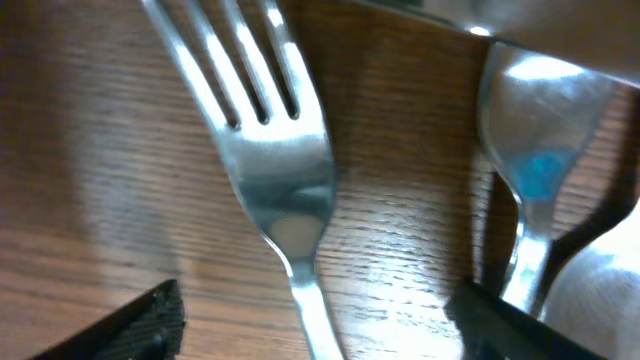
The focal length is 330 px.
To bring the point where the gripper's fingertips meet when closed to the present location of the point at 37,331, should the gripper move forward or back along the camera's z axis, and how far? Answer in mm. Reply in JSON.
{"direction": "forward", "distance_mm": 22}

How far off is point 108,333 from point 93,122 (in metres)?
0.049

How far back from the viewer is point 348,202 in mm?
84

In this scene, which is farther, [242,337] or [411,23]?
[242,337]

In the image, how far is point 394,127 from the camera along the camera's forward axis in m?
0.075

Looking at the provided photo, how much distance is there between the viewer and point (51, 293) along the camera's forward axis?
4.25 inches

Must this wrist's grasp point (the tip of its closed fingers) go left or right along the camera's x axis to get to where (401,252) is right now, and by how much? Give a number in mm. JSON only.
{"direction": "right", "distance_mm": 24}

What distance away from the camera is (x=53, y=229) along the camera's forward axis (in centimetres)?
9.6

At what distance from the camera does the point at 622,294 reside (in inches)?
3.45

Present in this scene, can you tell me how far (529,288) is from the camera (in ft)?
0.297

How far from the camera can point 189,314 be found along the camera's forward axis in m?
0.107

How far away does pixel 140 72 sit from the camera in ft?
0.241

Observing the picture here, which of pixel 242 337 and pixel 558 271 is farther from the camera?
pixel 242 337

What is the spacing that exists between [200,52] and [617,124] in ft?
0.304

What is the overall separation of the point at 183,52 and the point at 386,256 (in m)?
0.072

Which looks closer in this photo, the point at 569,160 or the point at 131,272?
the point at 569,160

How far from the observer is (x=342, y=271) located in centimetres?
9.4

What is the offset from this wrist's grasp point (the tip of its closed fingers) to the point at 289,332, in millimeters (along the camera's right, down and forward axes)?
(-9, 16, 13)

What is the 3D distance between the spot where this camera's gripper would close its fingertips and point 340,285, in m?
0.008

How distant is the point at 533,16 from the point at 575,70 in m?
0.016

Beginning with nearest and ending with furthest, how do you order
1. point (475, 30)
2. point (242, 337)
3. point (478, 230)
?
1. point (475, 30)
2. point (478, 230)
3. point (242, 337)

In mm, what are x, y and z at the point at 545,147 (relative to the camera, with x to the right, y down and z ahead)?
(52, -7, 74)

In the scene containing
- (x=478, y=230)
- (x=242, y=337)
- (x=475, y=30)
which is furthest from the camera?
(x=242, y=337)

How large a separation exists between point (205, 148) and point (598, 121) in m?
0.090

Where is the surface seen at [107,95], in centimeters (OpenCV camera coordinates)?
(-5.0, -2.0, 7.6)

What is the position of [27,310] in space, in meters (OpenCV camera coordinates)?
(-0.101, 0.046, 0.113)

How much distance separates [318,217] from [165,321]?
4.9 cm
